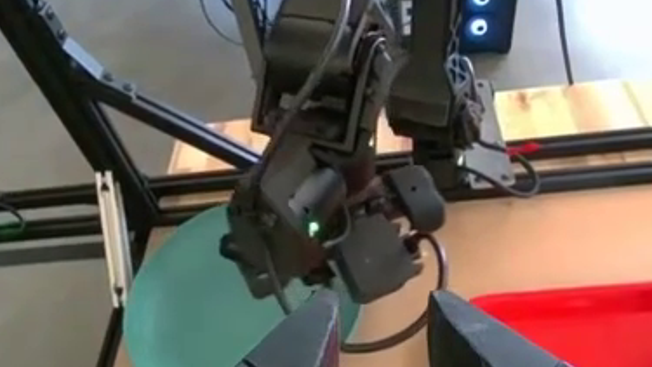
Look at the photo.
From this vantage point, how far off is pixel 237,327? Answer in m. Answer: 0.608
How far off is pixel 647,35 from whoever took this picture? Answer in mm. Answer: 2357
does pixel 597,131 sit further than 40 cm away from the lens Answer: Yes
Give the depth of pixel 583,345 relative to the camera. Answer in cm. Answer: 52.4
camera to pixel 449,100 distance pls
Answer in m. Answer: 0.547
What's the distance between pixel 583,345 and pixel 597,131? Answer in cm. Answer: 31.3
